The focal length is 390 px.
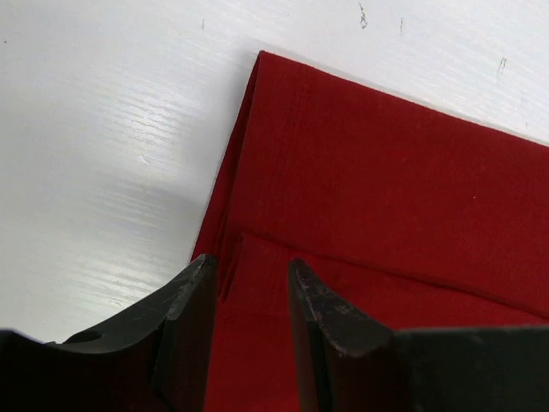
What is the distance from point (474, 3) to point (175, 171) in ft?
0.542

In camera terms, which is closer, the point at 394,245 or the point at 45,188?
the point at 45,188

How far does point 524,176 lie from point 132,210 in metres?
0.200

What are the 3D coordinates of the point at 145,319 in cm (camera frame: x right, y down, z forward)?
(-2.8, 2.5, 8.4)

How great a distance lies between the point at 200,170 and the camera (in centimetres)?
18.5

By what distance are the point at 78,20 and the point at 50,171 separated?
67mm

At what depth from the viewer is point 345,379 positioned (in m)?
0.048

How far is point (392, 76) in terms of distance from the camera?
0.192 metres

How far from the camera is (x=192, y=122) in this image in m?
0.181

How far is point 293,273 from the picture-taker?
12.3 cm

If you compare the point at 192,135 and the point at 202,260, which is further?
the point at 192,135

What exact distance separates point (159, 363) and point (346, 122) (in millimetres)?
145

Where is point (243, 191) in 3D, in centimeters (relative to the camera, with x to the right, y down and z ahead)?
(-1.5, -0.7, 18.4)

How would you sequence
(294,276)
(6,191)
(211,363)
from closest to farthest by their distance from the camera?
(294,276) → (6,191) → (211,363)

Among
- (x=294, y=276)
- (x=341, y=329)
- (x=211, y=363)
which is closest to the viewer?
(x=341, y=329)

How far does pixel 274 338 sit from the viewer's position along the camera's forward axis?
0.201 m

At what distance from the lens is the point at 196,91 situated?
0.589ft

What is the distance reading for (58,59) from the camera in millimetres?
169

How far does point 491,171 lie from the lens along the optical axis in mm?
202

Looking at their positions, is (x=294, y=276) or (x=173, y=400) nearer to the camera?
(x=173, y=400)

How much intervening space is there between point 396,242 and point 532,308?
0.302 feet

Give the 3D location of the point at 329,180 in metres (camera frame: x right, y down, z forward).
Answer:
(0.026, -0.012, 0.190)

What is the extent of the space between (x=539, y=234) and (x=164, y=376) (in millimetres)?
215
